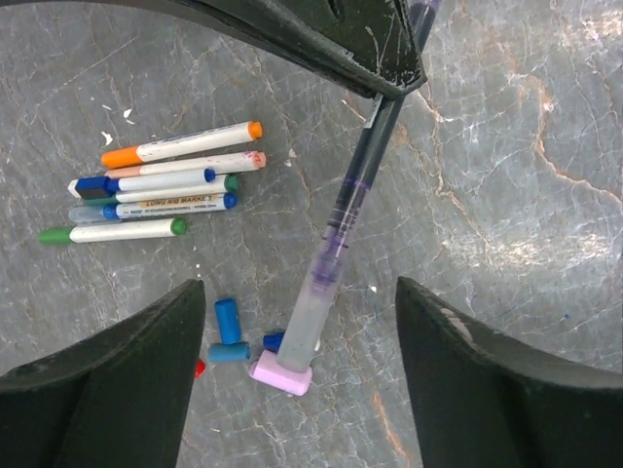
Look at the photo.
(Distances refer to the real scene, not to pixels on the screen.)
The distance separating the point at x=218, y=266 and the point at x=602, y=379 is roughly 0.273 m.
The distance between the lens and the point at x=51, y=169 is 0.325 m.
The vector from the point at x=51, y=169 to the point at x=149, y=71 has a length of 0.113 m.
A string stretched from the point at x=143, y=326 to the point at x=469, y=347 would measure 0.073 m.
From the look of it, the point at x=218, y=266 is 0.315 m from the camera.
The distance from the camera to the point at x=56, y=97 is 0.315 m.
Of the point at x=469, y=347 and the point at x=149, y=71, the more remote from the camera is the point at x=149, y=71.
